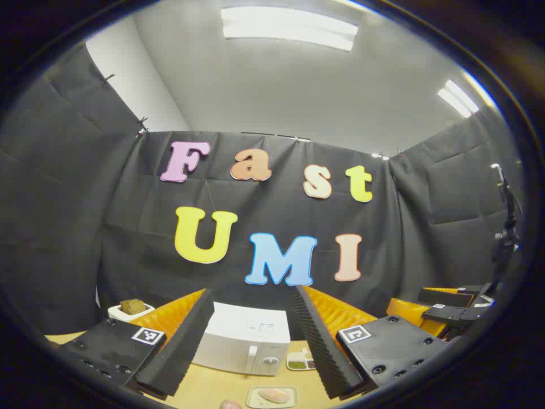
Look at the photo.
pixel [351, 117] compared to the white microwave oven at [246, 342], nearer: white microwave oven at [246, 342]
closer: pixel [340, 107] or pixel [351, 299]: pixel [351, 299]
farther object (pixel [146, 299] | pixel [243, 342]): pixel [146, 299]
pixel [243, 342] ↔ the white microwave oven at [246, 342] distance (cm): 1.0
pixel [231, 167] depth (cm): 112.9
